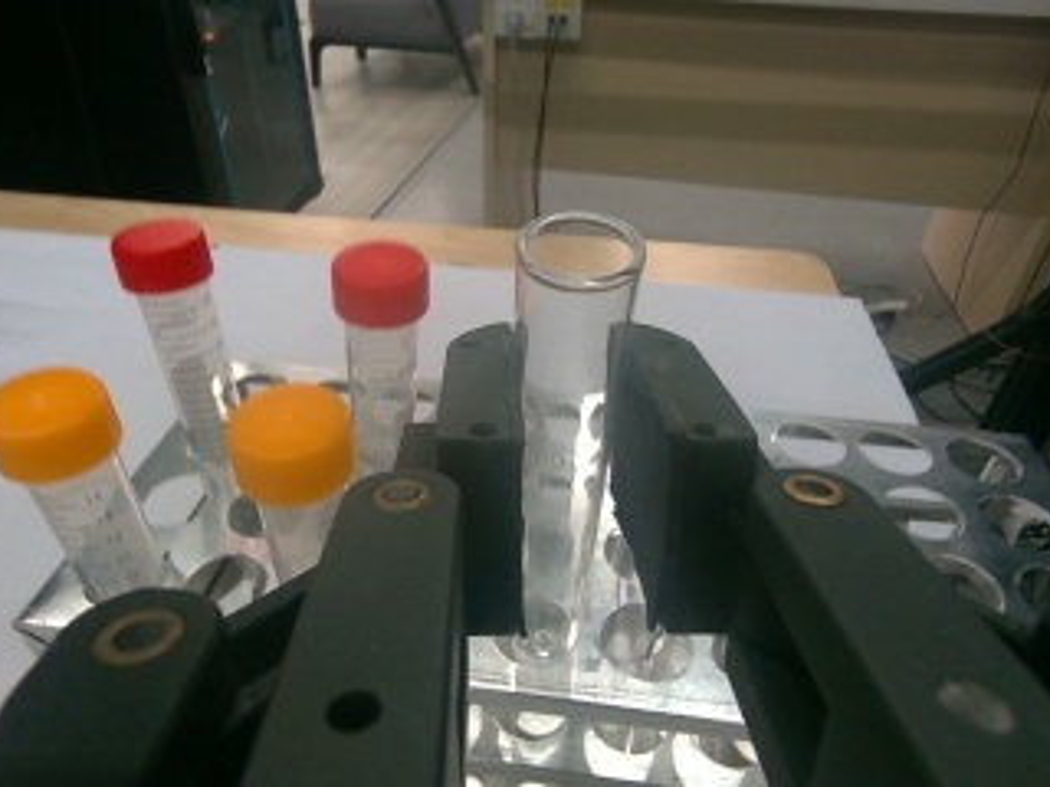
How wide does the hand have to open to take the red cap near (378, 267)?

2.0 cm

Would you say the orange-capped tube near (47, 427) or the red cap near (378, 267) is farther from the camera?

The red cap

